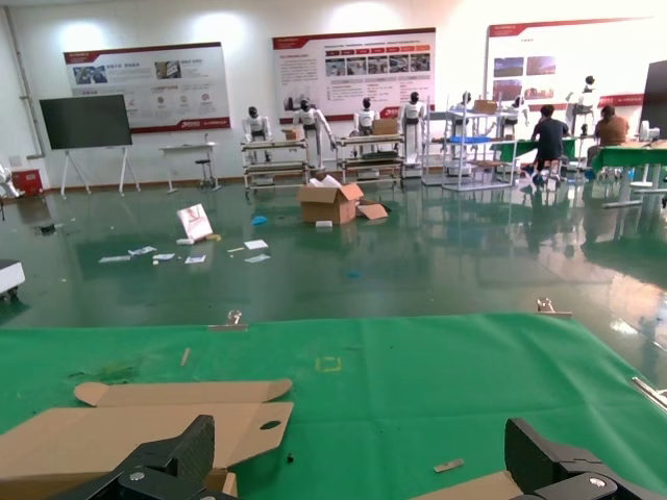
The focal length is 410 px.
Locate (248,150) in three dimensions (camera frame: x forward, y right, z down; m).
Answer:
(6.455, -1.379, -1.615)

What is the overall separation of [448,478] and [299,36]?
7.60 metres

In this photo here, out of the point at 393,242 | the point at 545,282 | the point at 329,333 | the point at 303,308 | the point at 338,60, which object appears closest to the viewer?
the point at 329,333

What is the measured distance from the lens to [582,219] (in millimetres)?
4673

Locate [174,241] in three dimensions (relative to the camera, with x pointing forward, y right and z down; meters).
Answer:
(4.282, -1.694, -0.120)

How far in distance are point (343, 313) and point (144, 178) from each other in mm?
6046

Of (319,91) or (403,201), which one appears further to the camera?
(319,91)

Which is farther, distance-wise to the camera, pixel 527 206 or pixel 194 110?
pixel 194 110

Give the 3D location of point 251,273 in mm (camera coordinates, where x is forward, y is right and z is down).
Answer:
(3353, -689, 171)

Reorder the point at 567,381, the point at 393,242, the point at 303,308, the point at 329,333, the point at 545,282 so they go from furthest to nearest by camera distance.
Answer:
1. the point at 393,242
2. the point at 545,282
3. the point at 303,308
4. the point at 329,333
5. the point at 567,381

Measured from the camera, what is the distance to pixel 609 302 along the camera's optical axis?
271.9cm

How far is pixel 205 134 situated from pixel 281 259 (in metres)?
4.65

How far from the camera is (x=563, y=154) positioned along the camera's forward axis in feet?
20.23

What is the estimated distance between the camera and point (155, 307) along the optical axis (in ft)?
9.22

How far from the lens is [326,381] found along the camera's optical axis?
58.7cm

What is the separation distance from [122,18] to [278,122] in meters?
3.00

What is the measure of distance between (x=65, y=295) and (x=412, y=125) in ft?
18.61

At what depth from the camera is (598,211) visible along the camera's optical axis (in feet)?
16.17

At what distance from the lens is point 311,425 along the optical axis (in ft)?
1.64

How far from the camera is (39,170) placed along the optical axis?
6900 mm

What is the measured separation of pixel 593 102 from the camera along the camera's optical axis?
639.4 centimetres

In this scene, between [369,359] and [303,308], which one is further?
[303,308]

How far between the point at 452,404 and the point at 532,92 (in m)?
7.49
